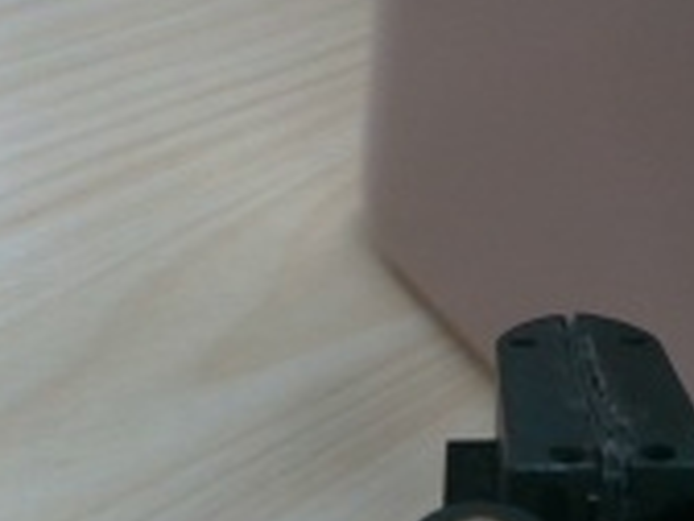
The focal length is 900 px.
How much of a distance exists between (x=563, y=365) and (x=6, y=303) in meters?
0.121

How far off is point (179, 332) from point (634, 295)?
91mm

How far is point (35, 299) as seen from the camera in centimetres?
18.1

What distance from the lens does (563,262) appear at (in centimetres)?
13.7

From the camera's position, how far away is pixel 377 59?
16.5 centimetres

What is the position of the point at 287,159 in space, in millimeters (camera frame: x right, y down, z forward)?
(-12, -23, 210)

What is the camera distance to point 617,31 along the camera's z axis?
9.5 centimetres

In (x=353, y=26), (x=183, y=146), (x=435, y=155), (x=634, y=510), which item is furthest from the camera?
(x=353, y=26)

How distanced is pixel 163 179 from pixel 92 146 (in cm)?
1.7

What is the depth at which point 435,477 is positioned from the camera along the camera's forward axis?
16.1 centimetres

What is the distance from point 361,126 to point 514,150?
0.090 m

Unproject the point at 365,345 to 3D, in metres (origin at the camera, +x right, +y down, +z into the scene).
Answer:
(0.004, 0.017, 0.180)

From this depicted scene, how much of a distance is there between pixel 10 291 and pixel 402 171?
0.077 meters

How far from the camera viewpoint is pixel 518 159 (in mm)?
134

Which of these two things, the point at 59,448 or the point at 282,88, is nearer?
the point at 59,448

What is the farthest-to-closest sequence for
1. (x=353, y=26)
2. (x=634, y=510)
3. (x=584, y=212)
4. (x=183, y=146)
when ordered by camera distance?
(x=353, y=26), (x=183, y=146), (x=584, y=212), (x=634, y=510)

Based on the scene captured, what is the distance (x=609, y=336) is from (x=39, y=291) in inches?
4.69

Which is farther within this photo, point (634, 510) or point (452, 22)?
point (452, 22)

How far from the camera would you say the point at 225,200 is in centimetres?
20.1

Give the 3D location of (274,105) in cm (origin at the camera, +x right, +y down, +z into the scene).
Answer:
(-1.6, -3.6, 22.1)

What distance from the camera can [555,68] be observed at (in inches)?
4.36

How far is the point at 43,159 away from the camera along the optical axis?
20.4 centimetres

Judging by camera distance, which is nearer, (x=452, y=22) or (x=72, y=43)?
(x=452, y=22)
